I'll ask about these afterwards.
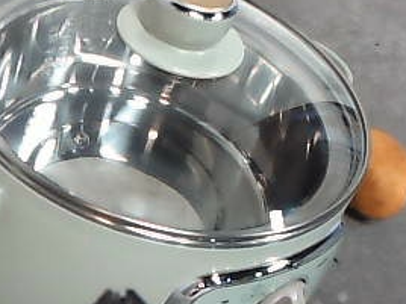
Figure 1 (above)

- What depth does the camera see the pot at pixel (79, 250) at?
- About 307 millimeters.
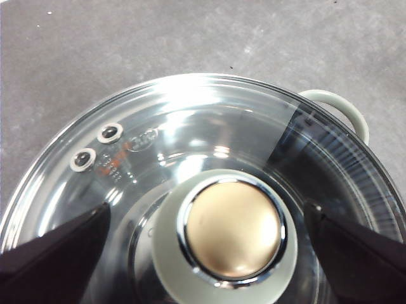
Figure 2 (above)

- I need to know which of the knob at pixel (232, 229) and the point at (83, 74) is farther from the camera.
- The point at (83, 74).
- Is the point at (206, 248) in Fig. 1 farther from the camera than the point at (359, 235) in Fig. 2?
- Yes.
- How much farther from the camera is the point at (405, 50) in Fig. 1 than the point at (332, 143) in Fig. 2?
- 592 millimeters.
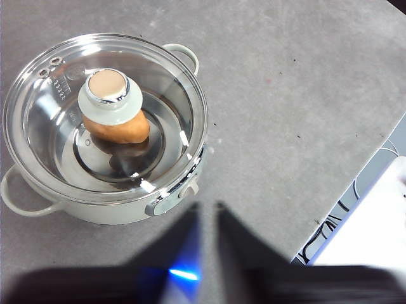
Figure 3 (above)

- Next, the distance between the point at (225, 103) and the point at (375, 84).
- About 347 millimeters.
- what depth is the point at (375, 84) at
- About 637 millimeters.
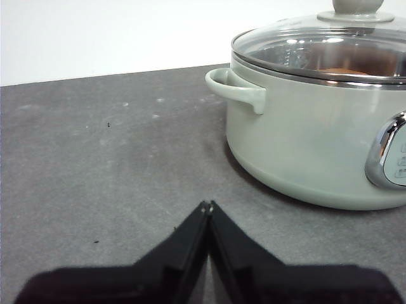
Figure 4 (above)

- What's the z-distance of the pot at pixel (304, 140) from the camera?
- About 244 millimeters.
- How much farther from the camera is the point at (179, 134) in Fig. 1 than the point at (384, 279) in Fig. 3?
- 432 millimeters.
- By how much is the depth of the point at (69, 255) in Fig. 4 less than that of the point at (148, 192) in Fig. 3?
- 78 millimeters.
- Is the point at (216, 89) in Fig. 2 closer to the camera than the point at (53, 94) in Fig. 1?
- Yes.
